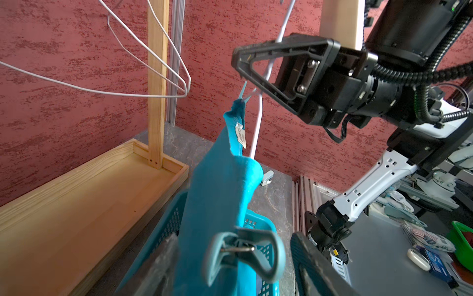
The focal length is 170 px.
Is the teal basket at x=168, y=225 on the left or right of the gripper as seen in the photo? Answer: left
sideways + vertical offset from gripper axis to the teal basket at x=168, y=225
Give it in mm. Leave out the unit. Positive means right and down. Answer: [-146, 223]
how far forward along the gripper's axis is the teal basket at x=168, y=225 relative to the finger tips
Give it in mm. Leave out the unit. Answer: 192
